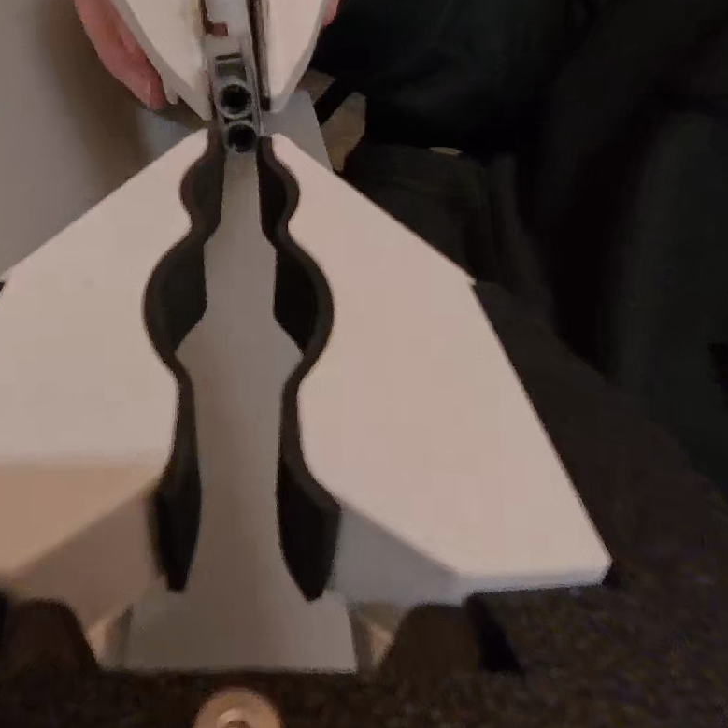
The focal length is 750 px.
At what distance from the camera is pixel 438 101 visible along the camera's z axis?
36.6 centimetres

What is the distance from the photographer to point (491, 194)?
37.0 cm

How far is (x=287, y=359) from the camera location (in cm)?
25.6

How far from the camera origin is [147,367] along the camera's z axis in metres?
0.083

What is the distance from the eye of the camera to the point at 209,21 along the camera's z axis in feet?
0.429

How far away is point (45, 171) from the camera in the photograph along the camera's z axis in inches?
8.75
